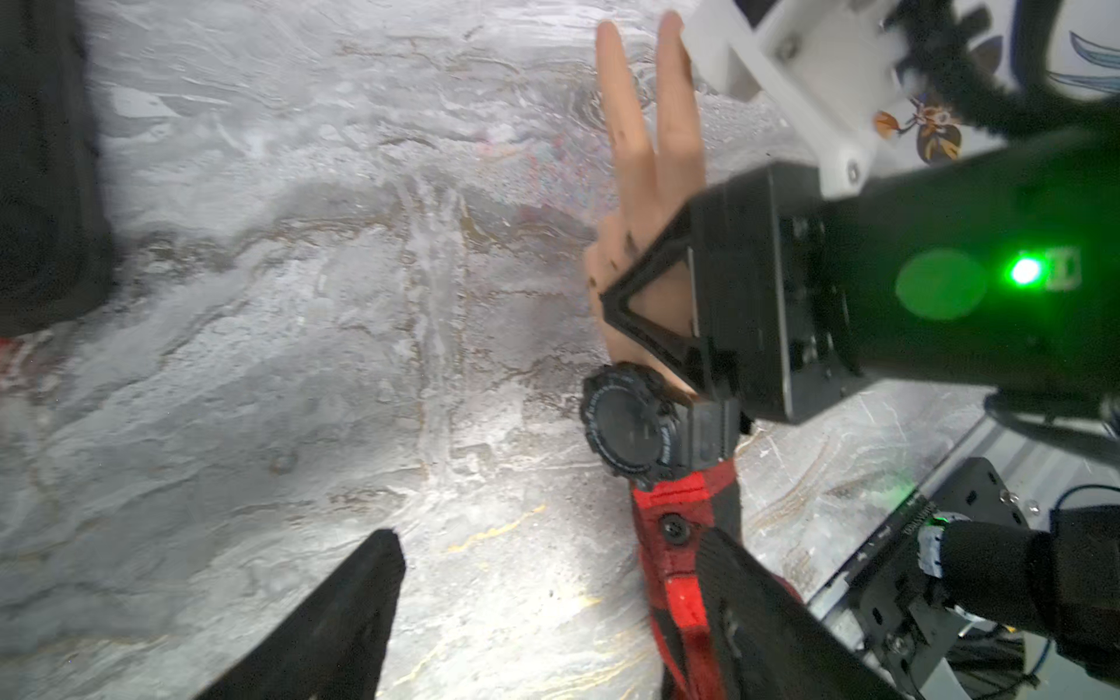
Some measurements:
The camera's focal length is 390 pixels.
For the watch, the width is 5.2 centimeters.
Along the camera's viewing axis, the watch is 17.9 centimeters out.
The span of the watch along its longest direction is 7.3 centimeters.
